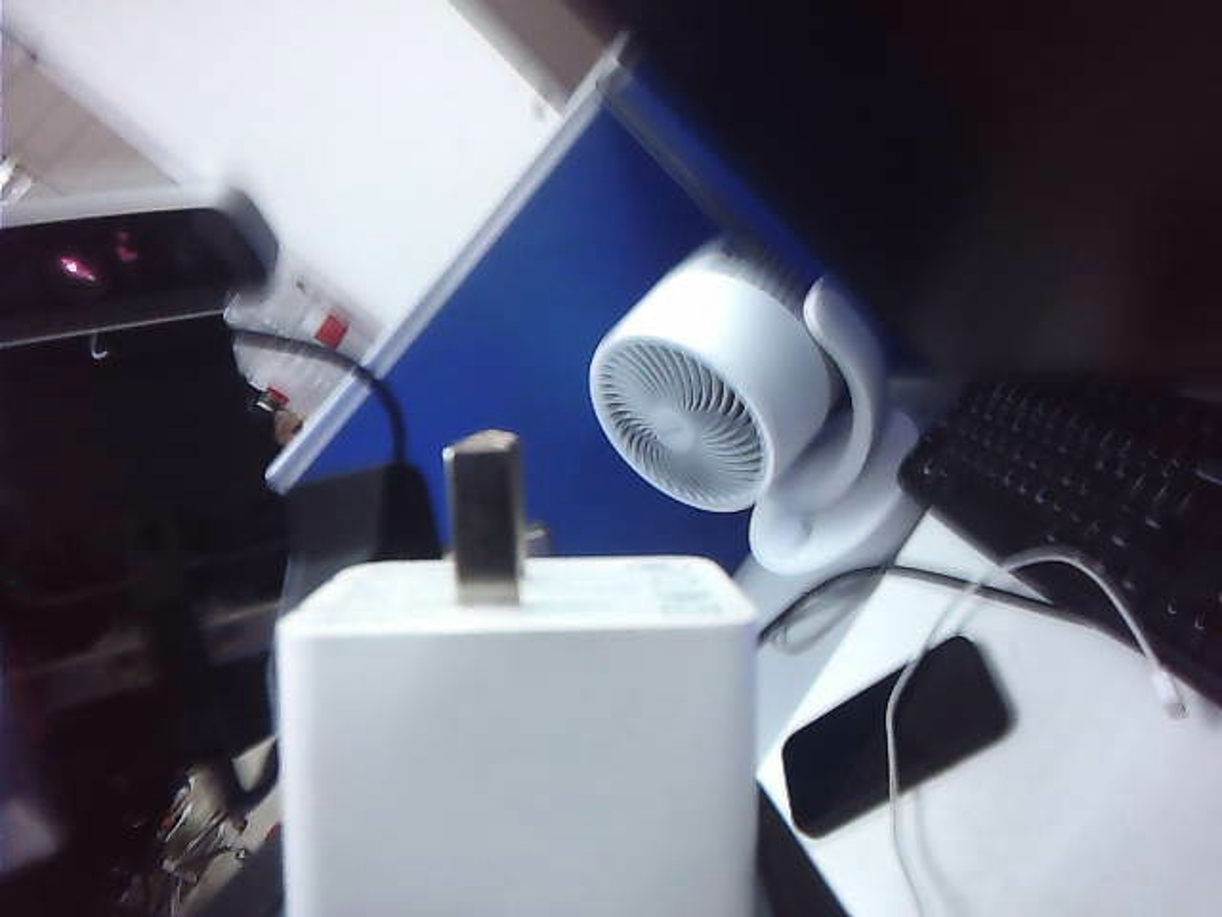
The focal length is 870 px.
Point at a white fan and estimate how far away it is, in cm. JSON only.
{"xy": [716, 402], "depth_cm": 67.5}
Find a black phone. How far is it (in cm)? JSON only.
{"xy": [936, 721], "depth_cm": 53.3}
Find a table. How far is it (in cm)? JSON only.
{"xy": [1070, 824], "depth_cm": 44.9}
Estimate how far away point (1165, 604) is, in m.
0.453
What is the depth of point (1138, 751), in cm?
44.7
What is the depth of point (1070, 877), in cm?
43.1
